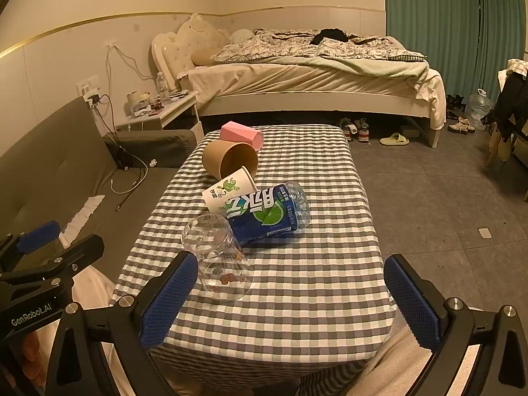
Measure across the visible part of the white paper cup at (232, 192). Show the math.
Actual span ≈ 8.2 cm
Edge pixels: (208, 208), (252, 179)
Span in pixels = √((252 - 208)² + (208 - 179)²) = 53 px
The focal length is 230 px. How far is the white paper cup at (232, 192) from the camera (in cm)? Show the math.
Distance = focal length × actual span / span in pixels = 230 × 8.2 / 53 = 35.6 cm
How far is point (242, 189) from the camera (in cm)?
33.9
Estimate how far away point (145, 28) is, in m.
1.07
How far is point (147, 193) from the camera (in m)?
0.76
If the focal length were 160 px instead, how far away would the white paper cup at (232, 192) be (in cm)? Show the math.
Distance = focal length × actual span / span in pixels = 160 × 8.2 / 53 = 24.8 cm
